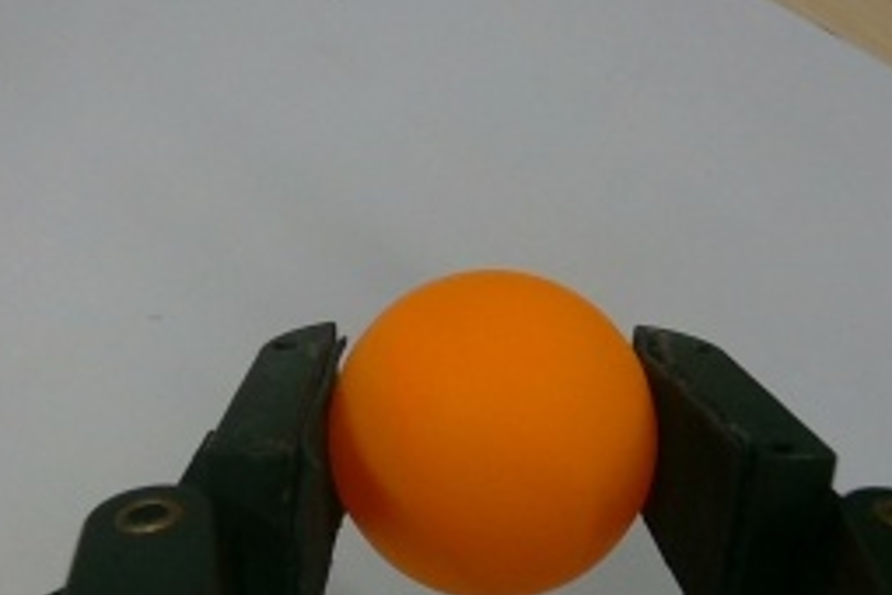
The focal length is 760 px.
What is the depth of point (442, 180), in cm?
22.4
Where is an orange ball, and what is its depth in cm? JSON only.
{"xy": [491, 411], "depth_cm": 7.4}
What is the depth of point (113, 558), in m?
0.061
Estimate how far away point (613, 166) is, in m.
0.233
